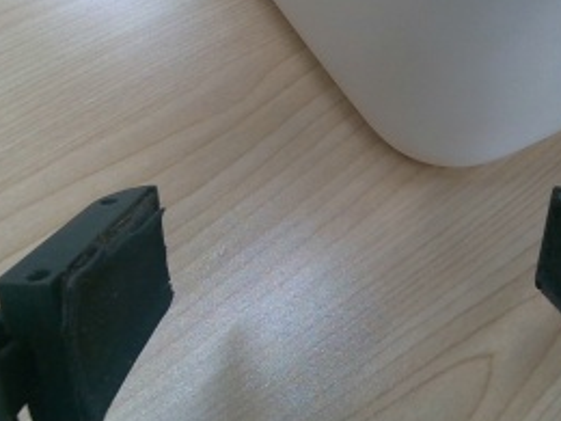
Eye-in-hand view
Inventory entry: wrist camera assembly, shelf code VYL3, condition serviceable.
Question: Report the depth value at the point near 514,46. Answer in cm.
Answer: about 10.3 centimetres

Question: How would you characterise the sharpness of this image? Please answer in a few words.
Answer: Somewhat soft and grainy.

Question: Give an estimate of the distance between pixel 542,314 and the point near 514,46. Answer in cm.
Answer: about 7.9 centimetres

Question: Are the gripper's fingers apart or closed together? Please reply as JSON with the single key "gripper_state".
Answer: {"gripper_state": "apart"}

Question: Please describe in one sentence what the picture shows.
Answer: The picture shows a light wood-grain surface with part of a smooth white object with a rounded corner at the top right, and dark gripper fingers at the left and right edges.

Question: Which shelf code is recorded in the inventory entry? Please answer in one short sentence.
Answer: The recorded shelf code is VYL3.

